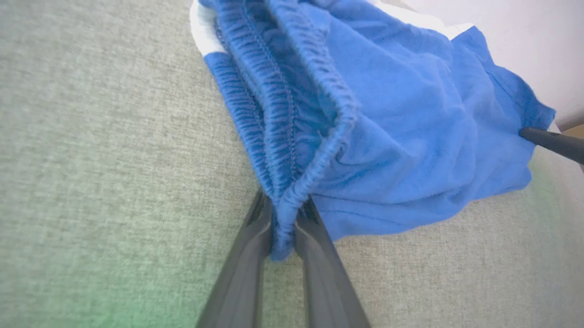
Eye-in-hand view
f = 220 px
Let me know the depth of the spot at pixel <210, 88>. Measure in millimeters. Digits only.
101

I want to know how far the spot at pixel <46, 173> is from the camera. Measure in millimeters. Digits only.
71

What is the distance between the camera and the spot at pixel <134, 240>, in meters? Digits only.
0.076

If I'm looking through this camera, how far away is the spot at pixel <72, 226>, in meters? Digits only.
0.071

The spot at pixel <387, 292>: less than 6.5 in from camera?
yes

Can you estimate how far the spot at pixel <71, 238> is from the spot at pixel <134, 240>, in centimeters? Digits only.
1.8

